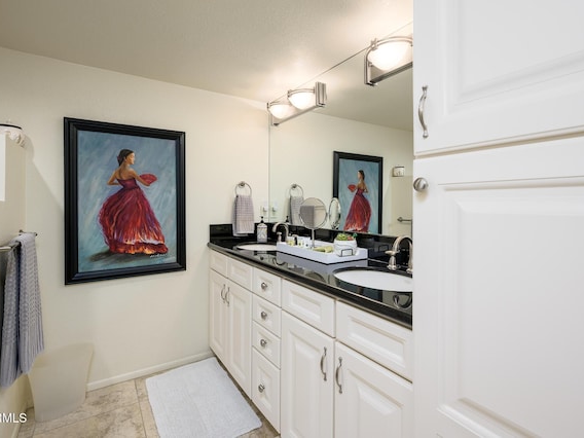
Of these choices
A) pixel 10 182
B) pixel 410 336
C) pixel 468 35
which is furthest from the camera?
pixel 10 182

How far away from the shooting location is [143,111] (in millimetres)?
2216

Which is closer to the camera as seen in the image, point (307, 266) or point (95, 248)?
point (307, 266)

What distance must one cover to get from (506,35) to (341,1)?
100 cm

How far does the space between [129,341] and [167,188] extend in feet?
3.86

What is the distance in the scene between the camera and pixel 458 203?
747mm

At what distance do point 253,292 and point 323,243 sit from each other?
66 centimetres

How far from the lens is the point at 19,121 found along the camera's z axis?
1810 millimetres

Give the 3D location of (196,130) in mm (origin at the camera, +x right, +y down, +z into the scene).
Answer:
(-779, -725, 2435)

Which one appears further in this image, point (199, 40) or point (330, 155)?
point (330, 155)

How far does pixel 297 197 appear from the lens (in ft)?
8.32

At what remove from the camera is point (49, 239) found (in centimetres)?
193

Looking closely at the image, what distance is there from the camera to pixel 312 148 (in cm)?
243

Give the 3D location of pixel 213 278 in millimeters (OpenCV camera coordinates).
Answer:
(-638, 477, 2412)

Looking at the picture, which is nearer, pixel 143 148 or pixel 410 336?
pixel 410 336

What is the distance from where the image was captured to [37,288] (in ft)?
5.36

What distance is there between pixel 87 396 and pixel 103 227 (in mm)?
1146

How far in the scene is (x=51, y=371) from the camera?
5.72ft

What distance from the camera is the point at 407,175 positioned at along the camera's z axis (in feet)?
5.43

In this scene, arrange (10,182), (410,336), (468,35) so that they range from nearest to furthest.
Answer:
1. (468,35)
2. (410,336)
3. (10,182)

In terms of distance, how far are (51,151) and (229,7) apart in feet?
4.80

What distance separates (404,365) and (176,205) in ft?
6.43

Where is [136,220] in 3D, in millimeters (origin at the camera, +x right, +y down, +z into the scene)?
(-1151, 12, 2185)
